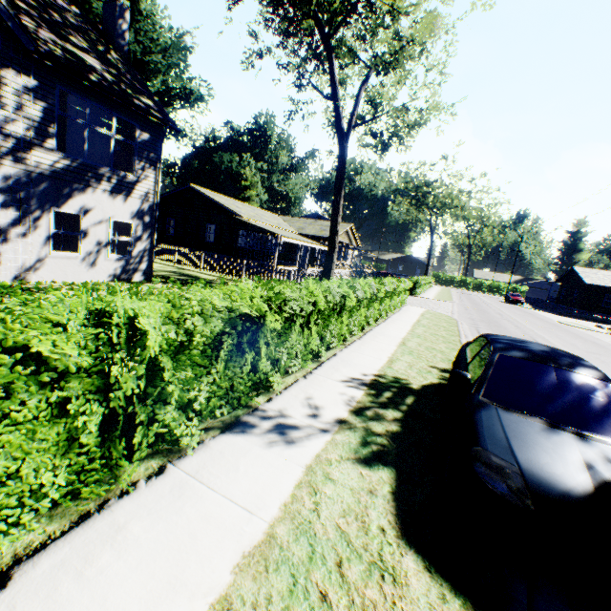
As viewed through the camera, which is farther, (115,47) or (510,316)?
(510,316)

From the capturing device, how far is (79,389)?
2.33 meters

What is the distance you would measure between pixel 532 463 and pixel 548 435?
1.71 feet

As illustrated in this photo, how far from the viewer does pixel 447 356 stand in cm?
925

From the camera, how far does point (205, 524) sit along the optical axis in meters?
2.57

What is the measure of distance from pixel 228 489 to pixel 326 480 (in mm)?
1030

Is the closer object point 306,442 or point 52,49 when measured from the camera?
point 306,442

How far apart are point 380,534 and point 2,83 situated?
45.0 ft

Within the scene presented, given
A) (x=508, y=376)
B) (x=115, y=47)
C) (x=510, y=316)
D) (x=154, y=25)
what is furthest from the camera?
(x=154, y=25)

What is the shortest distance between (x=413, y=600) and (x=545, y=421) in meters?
2.30

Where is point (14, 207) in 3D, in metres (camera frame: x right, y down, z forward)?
(-8.96, -3.02, 9.41)

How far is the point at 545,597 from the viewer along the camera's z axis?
2.56 metres

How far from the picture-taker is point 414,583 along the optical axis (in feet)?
7.78

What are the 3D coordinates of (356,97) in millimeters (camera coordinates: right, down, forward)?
(2900, -11788, 17344)

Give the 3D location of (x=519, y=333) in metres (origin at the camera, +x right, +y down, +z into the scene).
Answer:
(11.98, 1.57, 17.08)

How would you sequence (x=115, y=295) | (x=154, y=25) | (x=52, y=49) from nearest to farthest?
(x=115, y=295) → (x=52, y=49) → (x=154, y=25)

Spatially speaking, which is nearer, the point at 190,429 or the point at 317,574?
the point at 317,574

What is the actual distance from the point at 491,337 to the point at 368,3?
56.8ft

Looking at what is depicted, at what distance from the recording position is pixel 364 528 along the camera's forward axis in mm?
2789

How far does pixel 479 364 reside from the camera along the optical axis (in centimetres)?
441

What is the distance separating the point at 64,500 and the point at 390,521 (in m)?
2.78

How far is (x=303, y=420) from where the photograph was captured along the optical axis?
4422mm

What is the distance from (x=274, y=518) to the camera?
273cm
